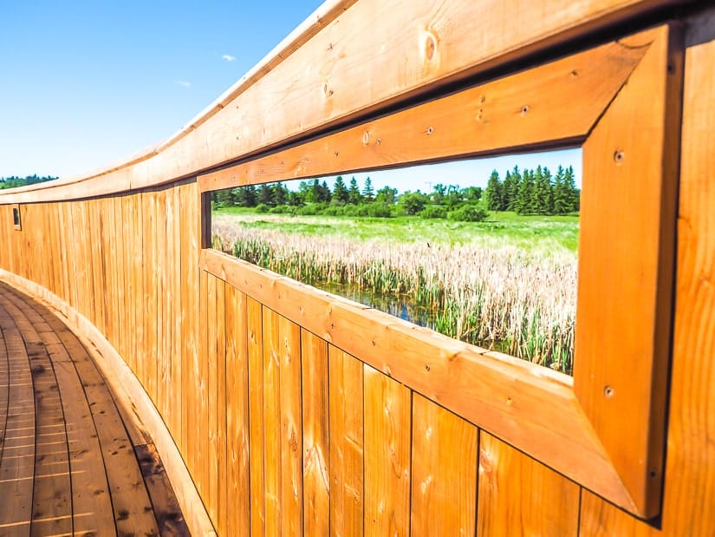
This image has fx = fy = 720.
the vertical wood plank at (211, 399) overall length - 0.77 m.
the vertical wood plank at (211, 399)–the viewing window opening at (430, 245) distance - 1.24 m.
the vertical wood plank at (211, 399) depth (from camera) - 2.20 m.
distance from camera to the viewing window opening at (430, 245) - 1.19 m.
